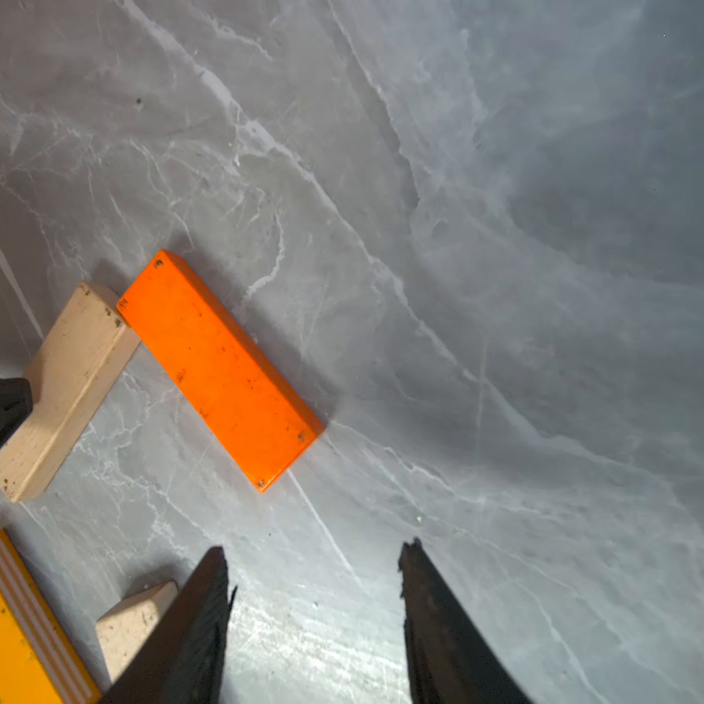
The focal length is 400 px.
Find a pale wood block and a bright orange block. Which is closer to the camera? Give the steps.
Pale wood block: pixel (83, 355), depth: about 16.1 cm
Bright orange block: pixel (259, 419), depth: about 14.0 cm
Depths: 14.0 < 16.1
Closer: bright orange block
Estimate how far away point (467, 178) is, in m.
0.139
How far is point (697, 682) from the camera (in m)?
0.116
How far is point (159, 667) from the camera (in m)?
0.062
